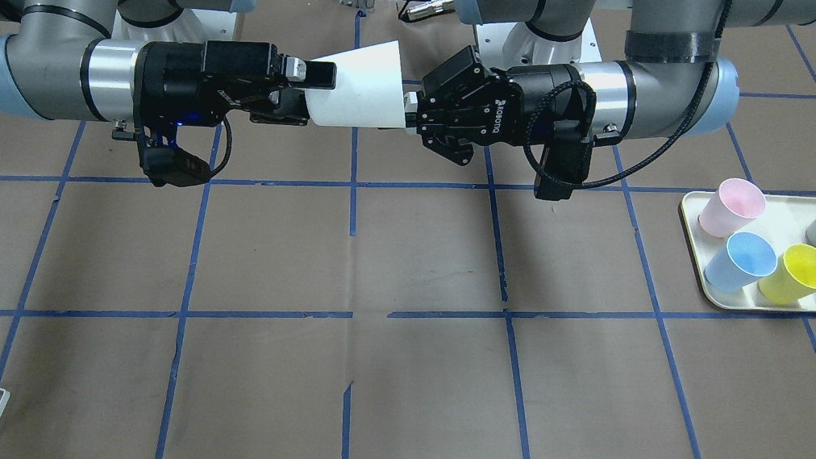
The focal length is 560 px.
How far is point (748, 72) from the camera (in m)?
1.156
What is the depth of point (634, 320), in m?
0.867
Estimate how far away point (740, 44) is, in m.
1.189
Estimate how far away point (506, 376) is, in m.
0.815
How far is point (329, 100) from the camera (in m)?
0.483
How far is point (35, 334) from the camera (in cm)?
81.4
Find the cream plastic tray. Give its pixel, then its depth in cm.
(701, 244), 93.6 cm
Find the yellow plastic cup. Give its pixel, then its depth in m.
(803, 269), 0.874 m
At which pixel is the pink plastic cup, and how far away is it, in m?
(736, 202), 0.934 m
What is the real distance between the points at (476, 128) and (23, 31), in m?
0.419
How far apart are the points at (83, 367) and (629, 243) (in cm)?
86.3
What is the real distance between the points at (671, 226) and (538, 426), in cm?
42.4
